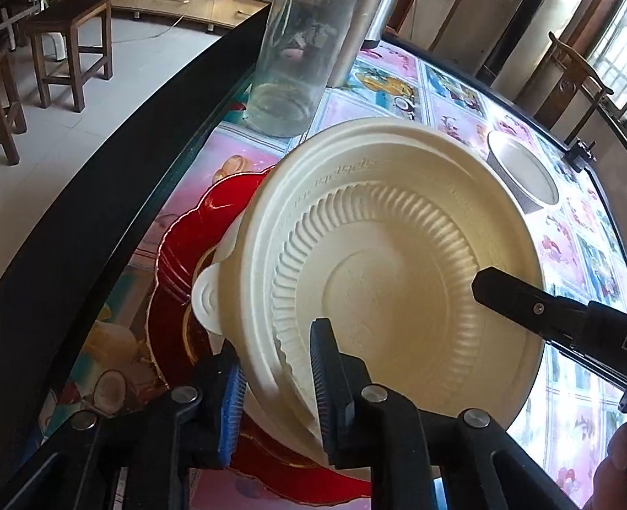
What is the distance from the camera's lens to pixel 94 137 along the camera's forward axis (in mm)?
1103

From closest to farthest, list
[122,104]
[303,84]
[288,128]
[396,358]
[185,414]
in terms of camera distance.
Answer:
[185,414] → [396,358] → [303,84] → [288,128] → [122,104]

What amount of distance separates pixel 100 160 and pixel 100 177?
0.067ft

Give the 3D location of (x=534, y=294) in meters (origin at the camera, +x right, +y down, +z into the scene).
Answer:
(0.099, 0.018, 0.128)

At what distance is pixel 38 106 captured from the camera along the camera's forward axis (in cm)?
108.1

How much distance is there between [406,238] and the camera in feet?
0.560

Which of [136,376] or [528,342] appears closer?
[528,342]

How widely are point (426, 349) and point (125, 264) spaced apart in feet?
0.606

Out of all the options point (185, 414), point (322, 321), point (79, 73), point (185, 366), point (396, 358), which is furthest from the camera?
point (79, 73)

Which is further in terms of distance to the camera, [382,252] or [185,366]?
[382,252]

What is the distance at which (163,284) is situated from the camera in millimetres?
151

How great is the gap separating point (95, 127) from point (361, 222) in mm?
1434

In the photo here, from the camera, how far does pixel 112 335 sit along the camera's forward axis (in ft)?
0.545

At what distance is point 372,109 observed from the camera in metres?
0.385

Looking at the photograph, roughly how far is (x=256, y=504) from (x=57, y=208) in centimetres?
23.3

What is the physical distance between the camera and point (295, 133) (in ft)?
1.005

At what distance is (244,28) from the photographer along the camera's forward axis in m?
0.410

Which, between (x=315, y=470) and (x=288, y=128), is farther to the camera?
(x=288, y=128)

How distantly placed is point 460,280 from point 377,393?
109mm

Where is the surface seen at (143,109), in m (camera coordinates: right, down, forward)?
(-0.155, -0.134, 0.264)

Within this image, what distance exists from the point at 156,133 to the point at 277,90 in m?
0.109

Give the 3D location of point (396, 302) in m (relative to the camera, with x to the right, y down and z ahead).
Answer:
(0.043, 0.025, 0.170)

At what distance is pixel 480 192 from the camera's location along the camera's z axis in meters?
0.151
